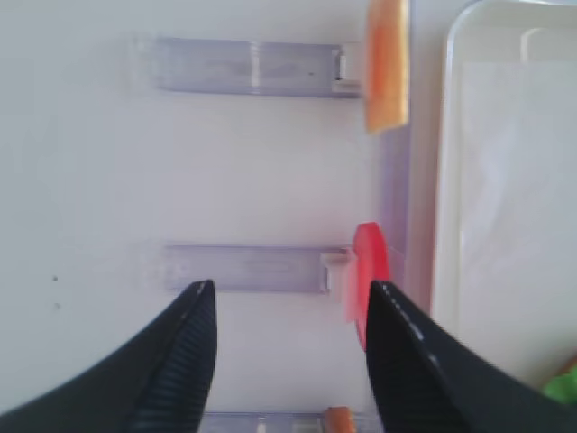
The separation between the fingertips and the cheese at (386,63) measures 15.5 cm.
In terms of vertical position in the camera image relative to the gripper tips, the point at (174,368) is further down.
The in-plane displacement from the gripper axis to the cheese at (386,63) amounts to 5.1 cm to the right and 5.1 cm up.
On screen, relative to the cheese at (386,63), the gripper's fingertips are lower.
